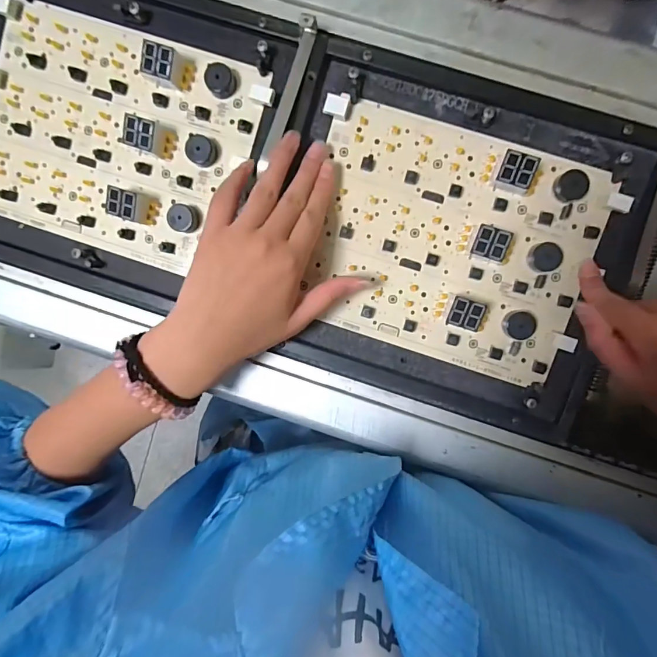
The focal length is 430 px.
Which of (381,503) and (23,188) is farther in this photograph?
(23,188)

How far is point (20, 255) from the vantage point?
36.5cm

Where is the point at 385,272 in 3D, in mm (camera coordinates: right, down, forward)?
(46, -43, 335)

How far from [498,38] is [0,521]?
1.565 feet

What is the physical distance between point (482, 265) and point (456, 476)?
166mm

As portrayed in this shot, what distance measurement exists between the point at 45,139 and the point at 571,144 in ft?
1.335

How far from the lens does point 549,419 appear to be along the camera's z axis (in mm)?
329

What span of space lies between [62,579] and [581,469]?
354 mm

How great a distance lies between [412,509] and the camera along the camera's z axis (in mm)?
266

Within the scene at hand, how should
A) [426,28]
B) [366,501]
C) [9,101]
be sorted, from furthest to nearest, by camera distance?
[9,101], [426,28], [366,501]

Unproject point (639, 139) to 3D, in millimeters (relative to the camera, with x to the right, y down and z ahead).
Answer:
(222, -135, 303)

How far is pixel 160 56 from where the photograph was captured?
1.044 ft

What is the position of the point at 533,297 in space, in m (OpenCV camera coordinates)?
(0.157, -0.024, 0.325)

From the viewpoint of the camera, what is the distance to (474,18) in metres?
0.301

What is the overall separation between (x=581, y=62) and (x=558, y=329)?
0.189 m

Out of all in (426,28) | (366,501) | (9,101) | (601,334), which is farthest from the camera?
(9,101)

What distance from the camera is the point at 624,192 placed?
30.9cm

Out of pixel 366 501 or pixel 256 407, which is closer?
pixel 366 501

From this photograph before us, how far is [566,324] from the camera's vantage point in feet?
1.057

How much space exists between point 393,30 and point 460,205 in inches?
5.22

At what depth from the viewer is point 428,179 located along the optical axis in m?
0.325

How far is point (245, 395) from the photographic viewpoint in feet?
1.135
